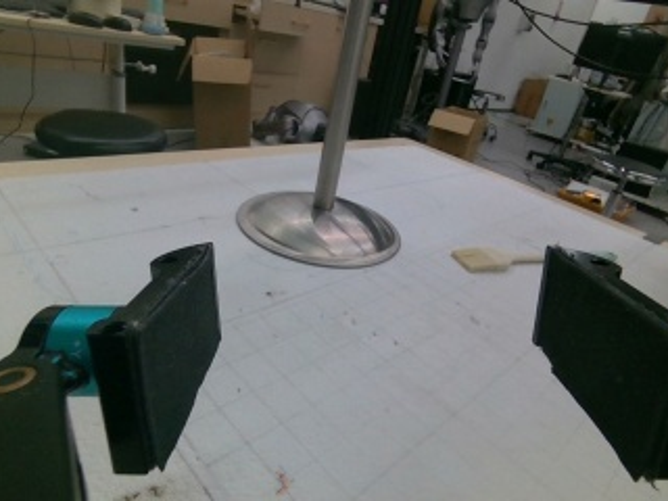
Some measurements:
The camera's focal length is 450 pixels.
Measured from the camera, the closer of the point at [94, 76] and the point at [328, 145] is the point at [328, 145].
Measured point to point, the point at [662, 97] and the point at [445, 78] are 5.2 feet apart.
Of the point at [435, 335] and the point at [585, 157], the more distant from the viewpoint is the point at [585, 157].
